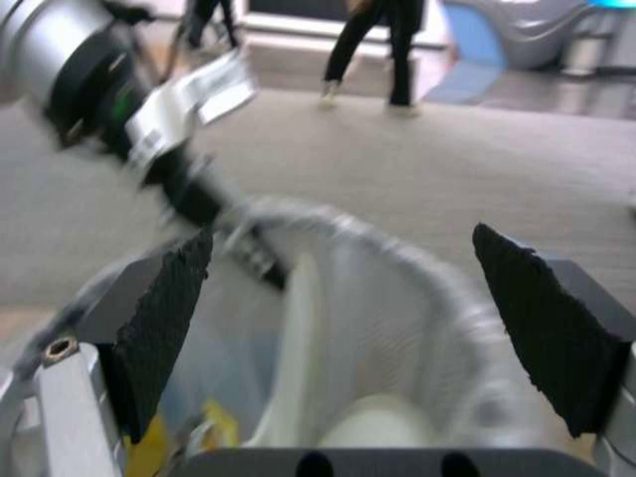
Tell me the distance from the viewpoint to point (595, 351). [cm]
Approximately 7.3 centimetres.
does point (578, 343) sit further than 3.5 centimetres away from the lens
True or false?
True
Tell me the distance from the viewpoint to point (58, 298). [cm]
Approximately 69.3 centimetres.
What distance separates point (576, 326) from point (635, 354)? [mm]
roughly 11 millimetres
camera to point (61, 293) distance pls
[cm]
The camera is 70.4 centimetres from point (61, 293).
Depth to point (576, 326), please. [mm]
I'd estimate 78 millimetres.
